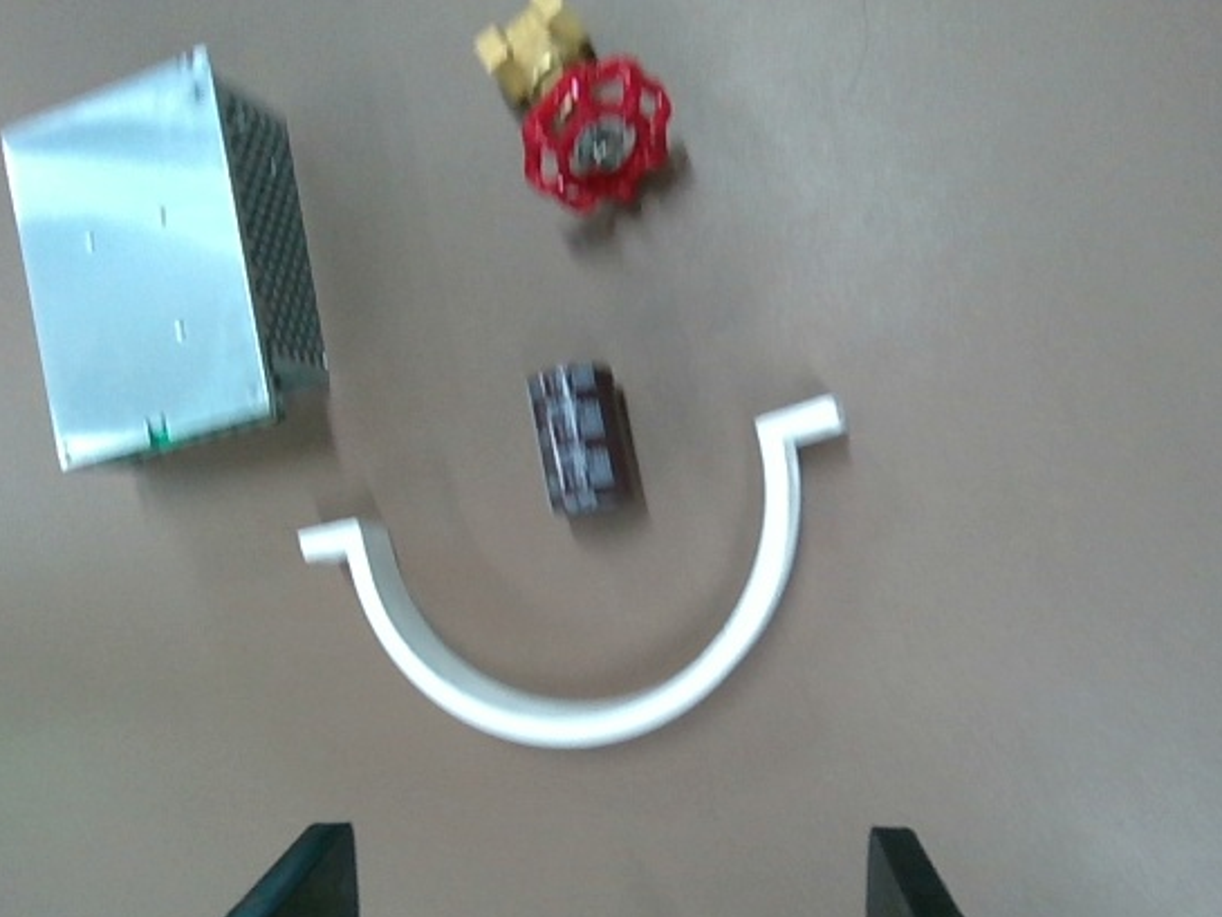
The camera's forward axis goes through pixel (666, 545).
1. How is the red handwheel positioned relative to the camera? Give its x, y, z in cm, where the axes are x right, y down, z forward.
(-2.1, -12.9, 27.0)
